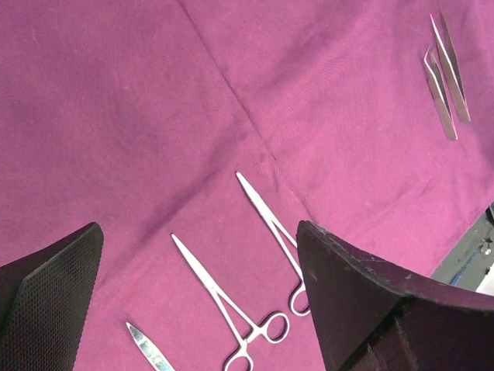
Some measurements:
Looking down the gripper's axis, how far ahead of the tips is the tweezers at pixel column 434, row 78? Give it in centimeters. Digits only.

22.2

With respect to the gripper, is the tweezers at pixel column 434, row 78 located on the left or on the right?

right

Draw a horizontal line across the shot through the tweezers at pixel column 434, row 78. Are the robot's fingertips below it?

yes

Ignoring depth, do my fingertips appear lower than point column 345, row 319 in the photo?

no

